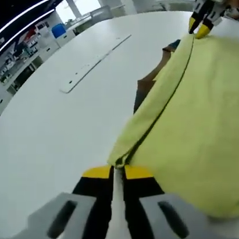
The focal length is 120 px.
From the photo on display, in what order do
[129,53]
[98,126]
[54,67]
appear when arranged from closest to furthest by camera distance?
[98,126] < [129,53] < [54,67]

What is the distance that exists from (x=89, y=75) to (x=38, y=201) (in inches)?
11.34

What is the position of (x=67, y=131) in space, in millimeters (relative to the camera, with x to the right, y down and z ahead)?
(-89, 22, 197)

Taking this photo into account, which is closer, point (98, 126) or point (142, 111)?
point (142, 111)

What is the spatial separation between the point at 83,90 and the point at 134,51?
0.15 metres

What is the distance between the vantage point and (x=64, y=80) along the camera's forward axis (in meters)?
0.32

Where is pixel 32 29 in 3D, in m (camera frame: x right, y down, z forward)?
(-4.301, -4.444, 3.669)

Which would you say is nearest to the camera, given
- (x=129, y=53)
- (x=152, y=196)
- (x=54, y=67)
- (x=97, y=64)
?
(x=152, y=196)

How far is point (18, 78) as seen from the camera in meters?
2.04

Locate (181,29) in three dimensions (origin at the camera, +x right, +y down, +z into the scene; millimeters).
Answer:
(204, -286, 277)

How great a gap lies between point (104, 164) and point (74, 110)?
128 mm

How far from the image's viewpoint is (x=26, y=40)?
3.71m

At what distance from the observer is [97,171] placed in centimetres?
9.5

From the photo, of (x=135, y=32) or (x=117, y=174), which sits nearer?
(x=117, y=174)

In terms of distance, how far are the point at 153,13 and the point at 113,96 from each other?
2.328 feet

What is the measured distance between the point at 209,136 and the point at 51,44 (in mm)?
2375

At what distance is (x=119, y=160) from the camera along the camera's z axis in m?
0.12

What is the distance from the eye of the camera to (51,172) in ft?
0.53

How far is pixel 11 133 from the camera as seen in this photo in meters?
0.30

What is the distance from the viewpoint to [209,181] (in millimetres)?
83

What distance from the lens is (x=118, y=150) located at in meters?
0.13

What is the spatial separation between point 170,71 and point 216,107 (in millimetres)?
87

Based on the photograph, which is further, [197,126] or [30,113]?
[30,113]
